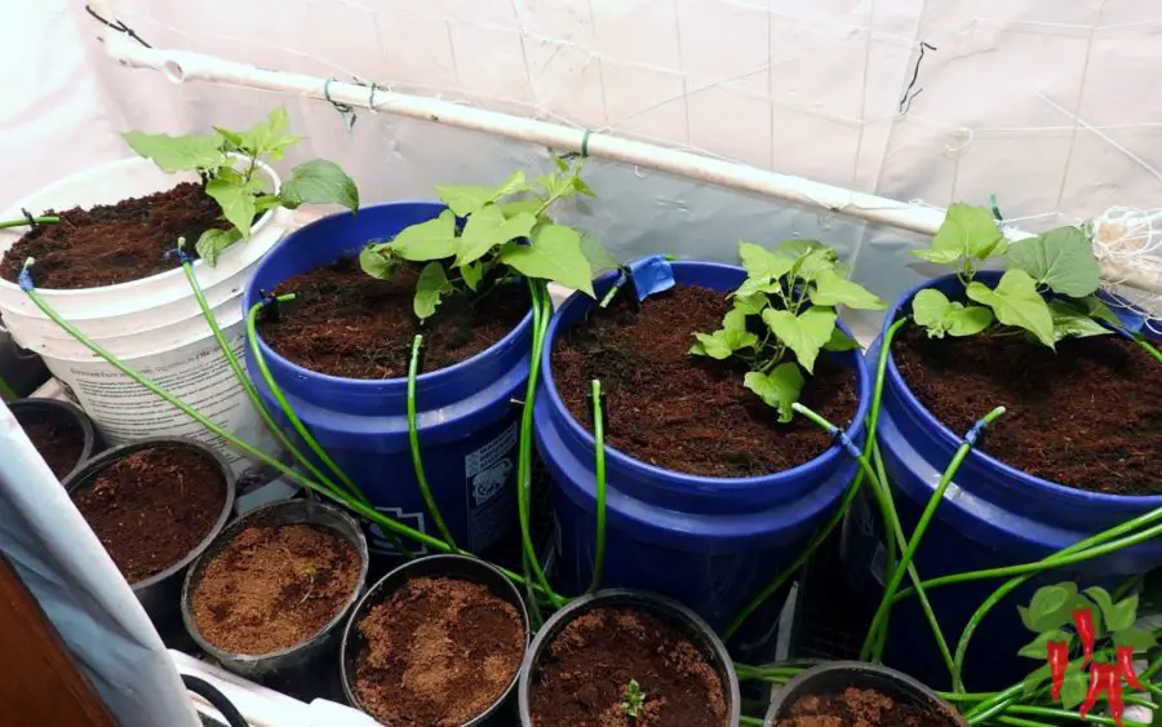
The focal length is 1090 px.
Looking at this photo, what's the depth of the green irrigation tubing at [231, 437]? I need it in mm. Leave out the unit. Answer: 1068
Okay, how far behind the plastic pot rim at [675, 474] does the black nursery pot at [168, 579] sit? I need it in mm. Leave out the unit. Answer: 140
Estimate the distance from the camera to the blue plastic bucket at [682, 508]. I need it in mm. Leave out the unit. Answer: 895
Who's farther from the camera here, the printed label on bucket at [178, 381] or the point at [49, 142]? Answer: point at [49, 142]
